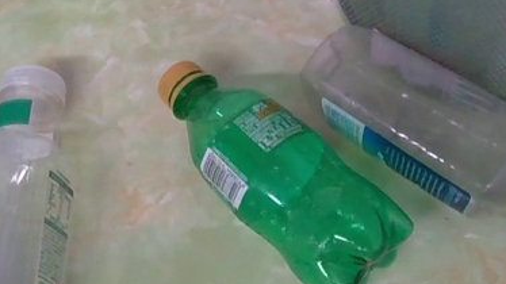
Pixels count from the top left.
in this photo, which way does the green bottle seen at <332, 225> have to slide to end up at the yellow cap seen at <181, 73>: right or left? Answer in JSON.
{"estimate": "left"}
In the frame, which way do you look from the green bottle seen at <332, 225> to find the yellow cap seen at <181, 73>: down or up? Answer in JSON.
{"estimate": "up"}
Quick one: the green bottle seen at <332, 225> narrower than 1 inch? Answer in JSON.
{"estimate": false}
